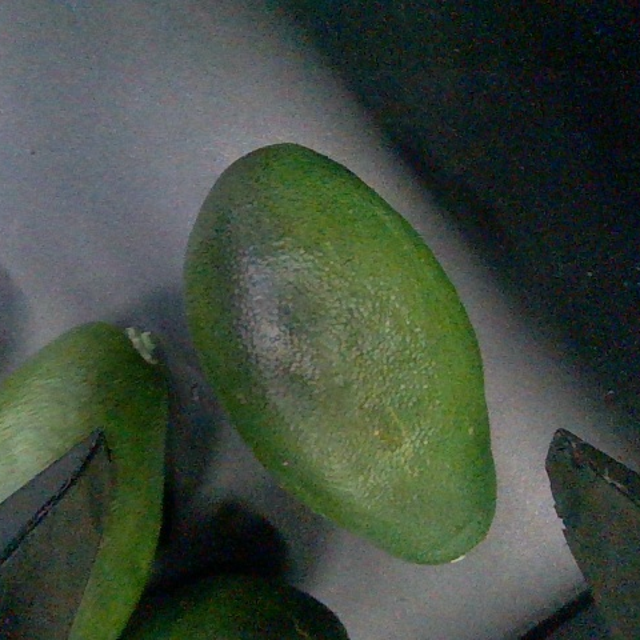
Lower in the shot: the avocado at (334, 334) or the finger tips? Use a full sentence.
In the shot, the finger tips appear lower than the avocado at (334, 334).
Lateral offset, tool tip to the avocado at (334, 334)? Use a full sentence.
The side offset from the fingertips to the avocado at (334, 334) works out to 0.2 cm to the right.
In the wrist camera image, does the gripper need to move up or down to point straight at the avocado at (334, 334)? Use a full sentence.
In the wrist camera frame, the gripper points at the avocado at (334, 334) by going up.
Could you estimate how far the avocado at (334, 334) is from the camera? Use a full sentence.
As far as I can tell, the avocado at (334, 334) is 8.7 cm from the camera.
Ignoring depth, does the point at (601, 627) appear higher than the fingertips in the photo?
No.
